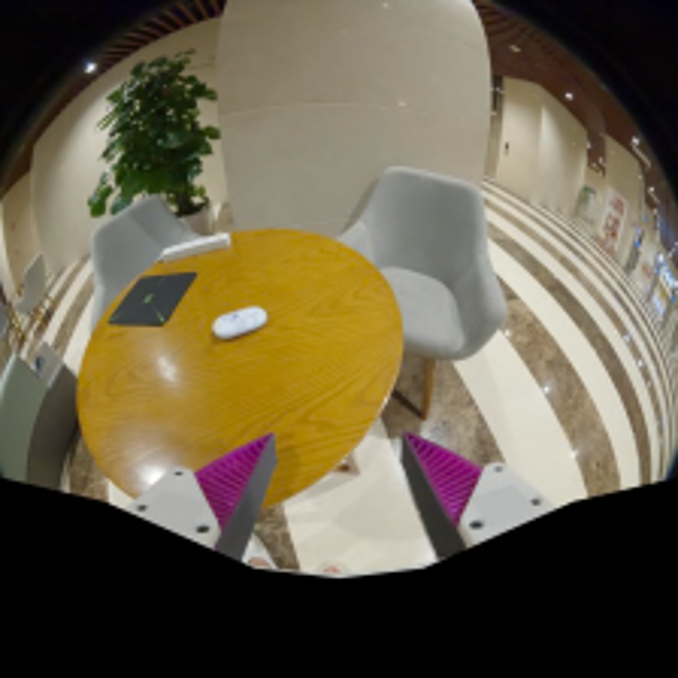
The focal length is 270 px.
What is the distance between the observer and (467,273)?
1.009 meters

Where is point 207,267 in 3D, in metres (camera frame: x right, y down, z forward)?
(-0.362, -0.193, 0.645)

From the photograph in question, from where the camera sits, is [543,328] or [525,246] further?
[525,246]

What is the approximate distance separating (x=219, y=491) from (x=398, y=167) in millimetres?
1283

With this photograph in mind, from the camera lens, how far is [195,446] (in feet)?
1.101

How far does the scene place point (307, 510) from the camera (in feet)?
3.110

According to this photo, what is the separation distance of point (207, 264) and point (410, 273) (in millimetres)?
851

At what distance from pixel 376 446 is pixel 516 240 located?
10.354ft

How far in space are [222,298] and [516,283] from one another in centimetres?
247.5

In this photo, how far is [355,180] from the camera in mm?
1119

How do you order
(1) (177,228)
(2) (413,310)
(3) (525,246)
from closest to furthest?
1. (2) (413,310)
2. (1) (177,228)
3. (3) (525,246)

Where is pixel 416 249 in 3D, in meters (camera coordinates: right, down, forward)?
(0.356, -0.411, 1.150)

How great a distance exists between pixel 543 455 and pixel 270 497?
149.2cm

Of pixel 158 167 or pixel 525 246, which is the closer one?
pixel 158 167

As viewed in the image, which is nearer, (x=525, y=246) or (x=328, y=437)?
(x=328, y=437)

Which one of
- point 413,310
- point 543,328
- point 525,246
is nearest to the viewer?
point 413,310

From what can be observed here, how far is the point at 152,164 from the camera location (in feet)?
3.597

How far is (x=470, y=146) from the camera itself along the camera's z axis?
104.9cm

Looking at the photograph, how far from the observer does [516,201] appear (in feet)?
13.421

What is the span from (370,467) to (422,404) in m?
0.373

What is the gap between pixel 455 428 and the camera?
1.179 meters

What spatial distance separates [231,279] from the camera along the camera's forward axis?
0.602 metres

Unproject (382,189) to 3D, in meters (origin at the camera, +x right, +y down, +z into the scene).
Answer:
(0.195, -0.670, 1.048)
